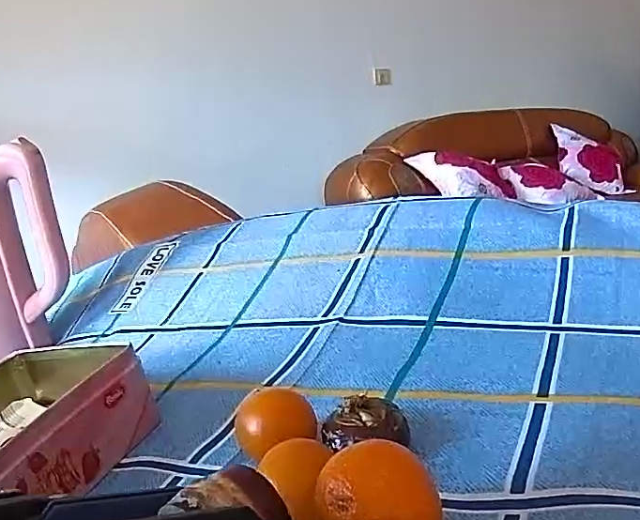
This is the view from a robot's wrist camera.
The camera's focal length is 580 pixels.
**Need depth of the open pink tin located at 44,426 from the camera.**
The z-distance from the camera to the open pink tin located at 44,426 is 252 millimeters.

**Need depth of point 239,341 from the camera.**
The z-distance from the camera to point 239,341 is 404 millimeters.

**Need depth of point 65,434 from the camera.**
The z-distance from the camera to point 65,434 is 261 millimeters.

